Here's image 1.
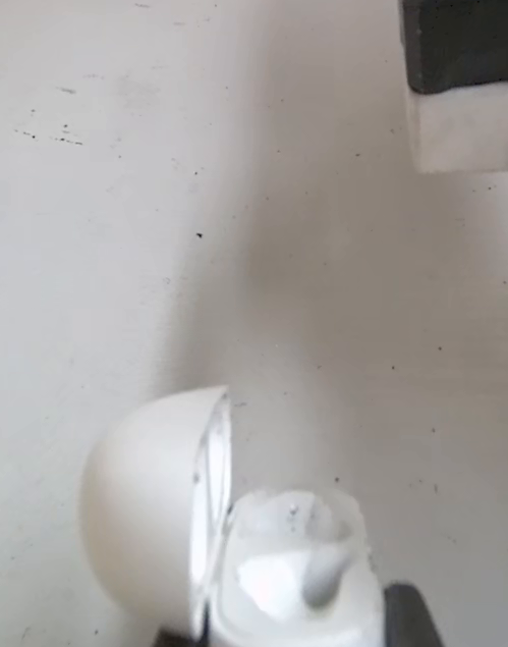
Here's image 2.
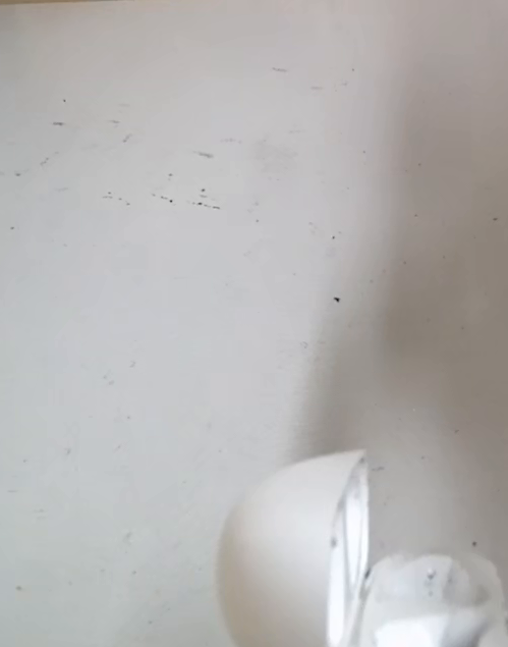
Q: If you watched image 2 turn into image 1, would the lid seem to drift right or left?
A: left
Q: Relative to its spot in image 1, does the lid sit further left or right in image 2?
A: right
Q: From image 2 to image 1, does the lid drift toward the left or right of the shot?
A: left
